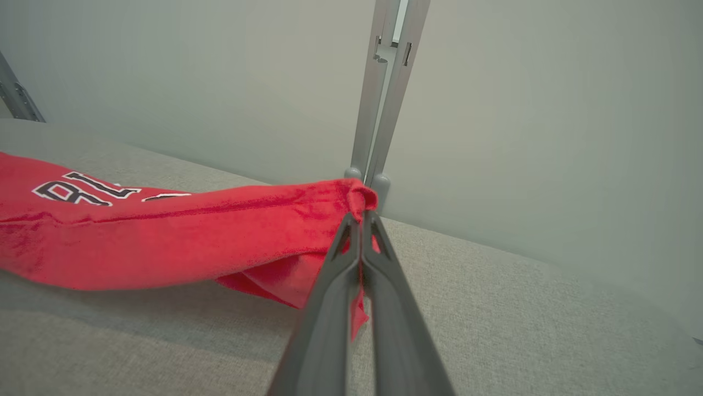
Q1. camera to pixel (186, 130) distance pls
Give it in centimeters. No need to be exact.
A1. 66

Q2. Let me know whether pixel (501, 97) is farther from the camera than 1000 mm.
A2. no

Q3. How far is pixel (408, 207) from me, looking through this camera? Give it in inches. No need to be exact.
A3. 25

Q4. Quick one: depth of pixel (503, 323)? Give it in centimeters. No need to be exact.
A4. 25

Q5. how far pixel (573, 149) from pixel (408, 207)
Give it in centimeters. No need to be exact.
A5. 33

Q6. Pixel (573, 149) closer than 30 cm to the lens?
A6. no

